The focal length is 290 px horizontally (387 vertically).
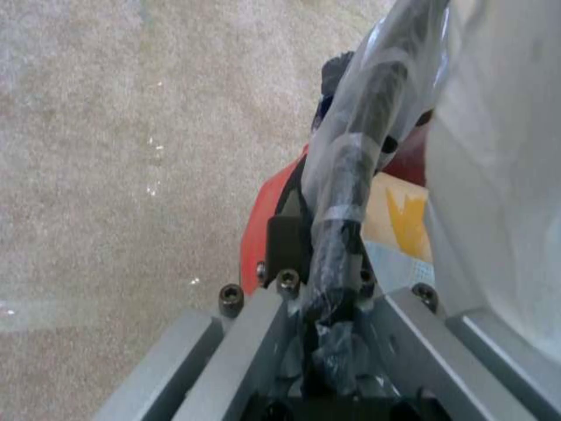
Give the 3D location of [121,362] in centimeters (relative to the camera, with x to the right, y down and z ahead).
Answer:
(-18.7, 13.5, 33.3)

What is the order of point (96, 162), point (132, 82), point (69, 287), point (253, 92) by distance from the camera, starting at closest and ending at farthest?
point (69, 287)
point (96, 162)
point (132, 82)
point (253, 92)

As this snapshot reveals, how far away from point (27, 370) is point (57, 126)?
231 mm

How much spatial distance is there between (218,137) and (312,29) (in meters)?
0.387

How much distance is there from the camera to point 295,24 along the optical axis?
693 millimetres

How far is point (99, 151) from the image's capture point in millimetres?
396

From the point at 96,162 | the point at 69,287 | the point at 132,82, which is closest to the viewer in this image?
the point at 69,287

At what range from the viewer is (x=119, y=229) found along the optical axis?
376mm

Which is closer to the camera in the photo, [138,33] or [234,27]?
[138,33]

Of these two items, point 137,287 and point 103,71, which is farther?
point 103,71

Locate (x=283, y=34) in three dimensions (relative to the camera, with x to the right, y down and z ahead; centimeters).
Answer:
(0.8, -30.2, 65.5)

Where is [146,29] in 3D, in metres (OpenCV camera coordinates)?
(-0.232, -0.235, 0.493)

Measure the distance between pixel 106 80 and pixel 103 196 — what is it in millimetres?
146

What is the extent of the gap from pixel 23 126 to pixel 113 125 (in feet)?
0.334

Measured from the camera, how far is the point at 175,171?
17.00 inches

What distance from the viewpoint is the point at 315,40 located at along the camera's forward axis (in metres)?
0.707

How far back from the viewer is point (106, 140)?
404 millimetres

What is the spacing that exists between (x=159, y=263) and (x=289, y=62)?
1.392 feet

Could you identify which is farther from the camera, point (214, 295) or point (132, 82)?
point (132, 82)

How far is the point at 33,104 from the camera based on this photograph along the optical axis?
1.243 feet

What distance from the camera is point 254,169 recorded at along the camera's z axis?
19.34 inches

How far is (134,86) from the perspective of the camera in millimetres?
448

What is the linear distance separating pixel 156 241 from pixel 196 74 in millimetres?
243
